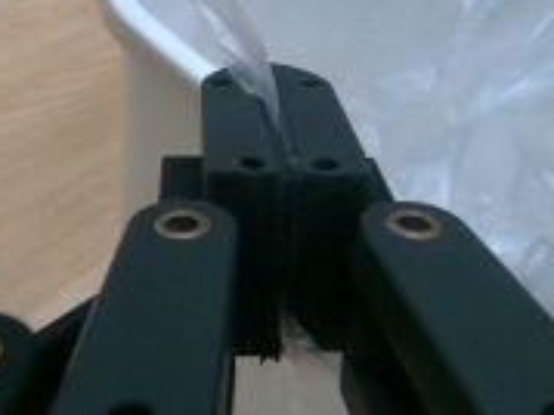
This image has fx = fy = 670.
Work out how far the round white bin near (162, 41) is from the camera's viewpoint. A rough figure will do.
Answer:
12 cm.
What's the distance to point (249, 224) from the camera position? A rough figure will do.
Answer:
Looks like 9 cm.
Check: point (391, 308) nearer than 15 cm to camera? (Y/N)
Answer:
Y
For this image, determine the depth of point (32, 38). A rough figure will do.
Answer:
I'd estimate 36 cm.
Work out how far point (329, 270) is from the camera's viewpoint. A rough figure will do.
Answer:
Point (329, 270) sits about 9 cm away.
